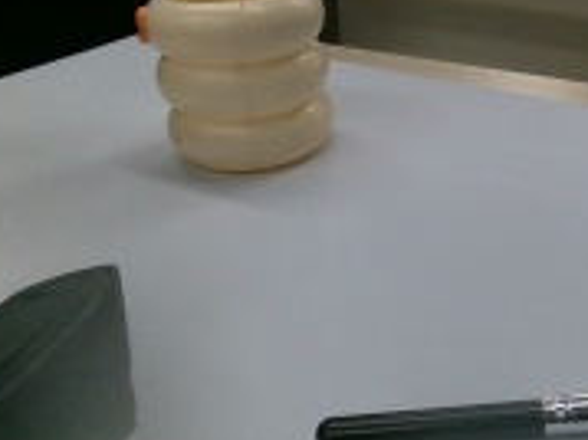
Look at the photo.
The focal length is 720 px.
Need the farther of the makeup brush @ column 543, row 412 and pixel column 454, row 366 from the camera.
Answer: pixel column 454, row 366
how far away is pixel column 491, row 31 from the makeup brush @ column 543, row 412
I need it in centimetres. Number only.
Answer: 154.1
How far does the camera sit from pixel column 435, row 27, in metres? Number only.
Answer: 1.716
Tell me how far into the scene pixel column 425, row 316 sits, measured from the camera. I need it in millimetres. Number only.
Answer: 291
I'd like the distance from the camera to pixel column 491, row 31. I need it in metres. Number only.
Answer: 1.628
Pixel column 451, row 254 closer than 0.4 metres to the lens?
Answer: yep
